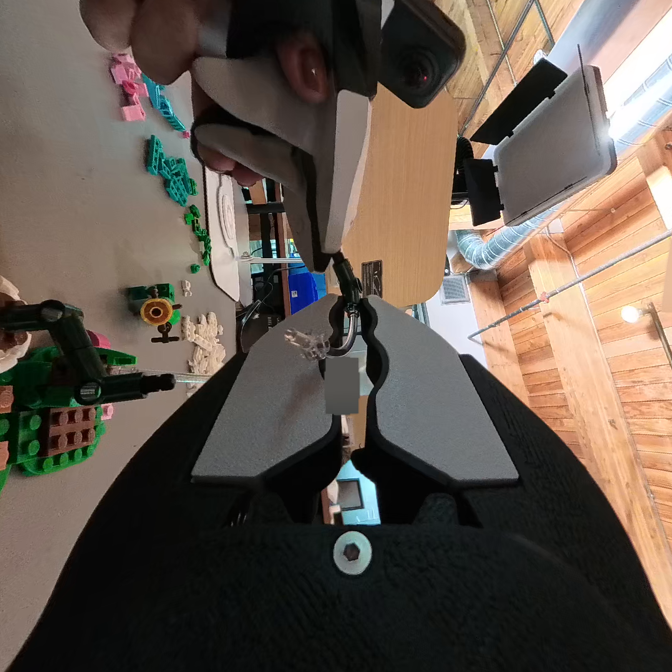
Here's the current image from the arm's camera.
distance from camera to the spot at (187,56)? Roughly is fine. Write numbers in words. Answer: Twelve centimetres
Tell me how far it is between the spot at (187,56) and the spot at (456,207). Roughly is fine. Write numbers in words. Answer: Three hundred twelve centimetres
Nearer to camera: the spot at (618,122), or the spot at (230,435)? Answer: The spot at (230,435)
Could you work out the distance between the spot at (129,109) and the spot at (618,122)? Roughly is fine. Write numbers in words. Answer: Two hundred forty-nine centimetres
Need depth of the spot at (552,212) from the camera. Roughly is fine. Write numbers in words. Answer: Two hundred thirty-three centimetres
